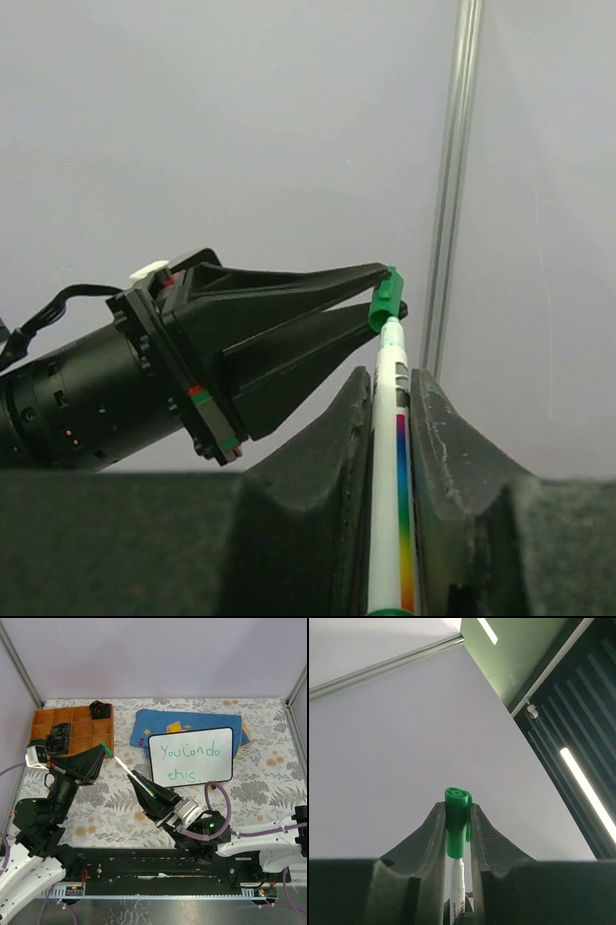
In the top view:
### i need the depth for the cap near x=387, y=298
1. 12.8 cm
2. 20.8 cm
2. 20.8 cm

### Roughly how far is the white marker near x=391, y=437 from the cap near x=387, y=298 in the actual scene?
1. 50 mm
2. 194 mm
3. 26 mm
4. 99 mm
4. 99 mm

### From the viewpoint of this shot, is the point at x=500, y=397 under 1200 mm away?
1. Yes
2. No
1. Yes

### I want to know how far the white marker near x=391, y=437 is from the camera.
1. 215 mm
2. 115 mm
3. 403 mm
2. 115 mm

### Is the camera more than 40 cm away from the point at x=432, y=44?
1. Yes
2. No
1. Yes

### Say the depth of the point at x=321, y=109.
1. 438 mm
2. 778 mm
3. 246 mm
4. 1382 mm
2. 778 mm

